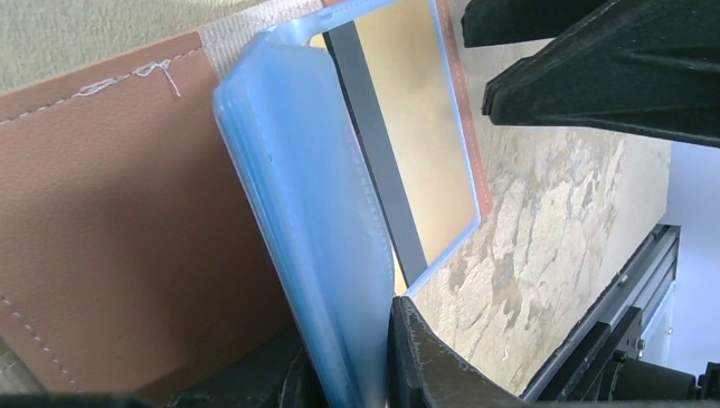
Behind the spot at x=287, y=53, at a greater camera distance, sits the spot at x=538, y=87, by 2.0 centimeters.
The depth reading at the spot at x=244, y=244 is 12.4 centimeters.
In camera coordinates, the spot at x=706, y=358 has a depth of 59.6 centimeters.
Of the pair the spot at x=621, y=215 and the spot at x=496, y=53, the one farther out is the spot at x=621, y=215.
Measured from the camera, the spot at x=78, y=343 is 10.0 centimeters away.
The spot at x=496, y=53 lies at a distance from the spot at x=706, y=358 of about 61.1 centimeters.
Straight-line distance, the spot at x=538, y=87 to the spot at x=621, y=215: 32.0 centimeters.
